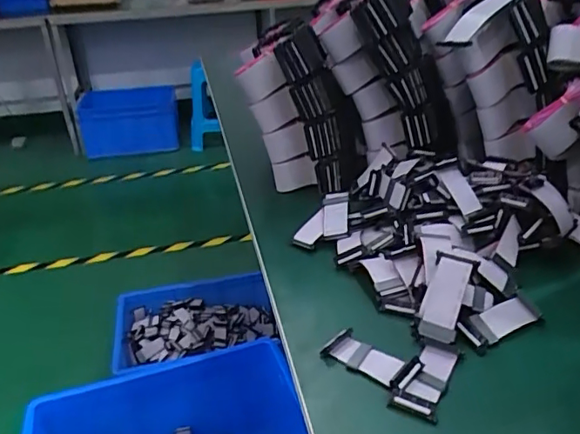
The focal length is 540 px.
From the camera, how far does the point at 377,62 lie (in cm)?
77.6

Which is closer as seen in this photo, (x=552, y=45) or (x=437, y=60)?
(x=552, y=45)

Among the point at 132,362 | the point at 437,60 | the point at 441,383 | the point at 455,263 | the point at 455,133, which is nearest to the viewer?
the point at 441,383

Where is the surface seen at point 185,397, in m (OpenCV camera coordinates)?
(-0.252, 0.439, 1.316)

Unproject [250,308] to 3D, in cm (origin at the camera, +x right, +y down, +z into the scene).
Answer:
(-12.6, 29.1, 172.9)

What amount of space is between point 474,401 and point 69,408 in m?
1.02

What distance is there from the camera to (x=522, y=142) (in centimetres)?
76.7

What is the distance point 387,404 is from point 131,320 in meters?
1.42

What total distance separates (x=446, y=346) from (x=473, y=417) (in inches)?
3.28

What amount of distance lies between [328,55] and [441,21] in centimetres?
16.5

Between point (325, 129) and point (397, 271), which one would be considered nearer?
point (397, 271)

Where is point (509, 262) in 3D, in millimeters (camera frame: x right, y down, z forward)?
(260, 54, 641)

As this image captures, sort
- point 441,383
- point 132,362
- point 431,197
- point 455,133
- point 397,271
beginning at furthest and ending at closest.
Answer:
point 132,362, point 455,133, point 431,197, point 397,271, point 441,383

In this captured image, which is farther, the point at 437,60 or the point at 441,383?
the point at 437,60

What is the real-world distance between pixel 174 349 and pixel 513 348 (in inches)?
45.24

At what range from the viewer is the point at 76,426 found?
4.061ft

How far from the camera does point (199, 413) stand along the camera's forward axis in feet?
4.36

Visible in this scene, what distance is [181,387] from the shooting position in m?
1.31

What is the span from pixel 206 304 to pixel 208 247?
761 millimetres

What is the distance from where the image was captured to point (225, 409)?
4.368ft

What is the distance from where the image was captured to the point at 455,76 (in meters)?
0.81

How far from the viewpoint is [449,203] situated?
26.82 inches

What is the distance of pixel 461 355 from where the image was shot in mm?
539
